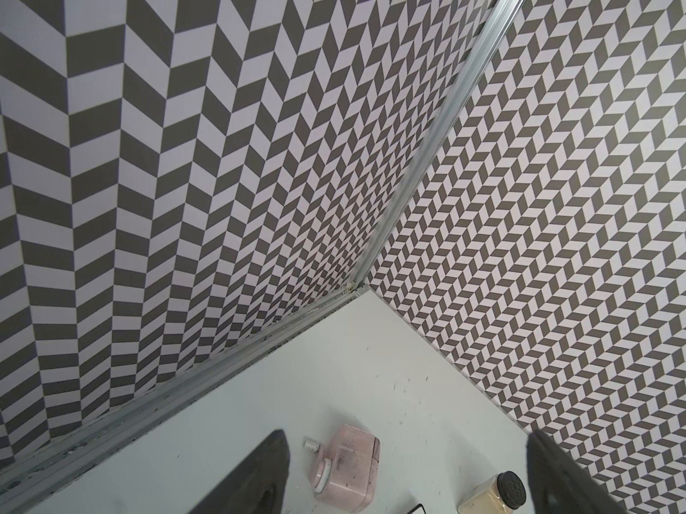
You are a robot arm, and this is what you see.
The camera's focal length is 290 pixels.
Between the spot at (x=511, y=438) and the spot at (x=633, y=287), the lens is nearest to the spot at (x=633, y=287).
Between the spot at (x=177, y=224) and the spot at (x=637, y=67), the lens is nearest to the spot at (x=177, y=224).
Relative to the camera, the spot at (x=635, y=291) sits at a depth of 42.8 centimeters.
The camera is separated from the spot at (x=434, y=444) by 47.9 centimeters.
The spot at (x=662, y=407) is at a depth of 43.1 centimeters.
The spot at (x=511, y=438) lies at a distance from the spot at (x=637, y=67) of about 67.5 centimeters.
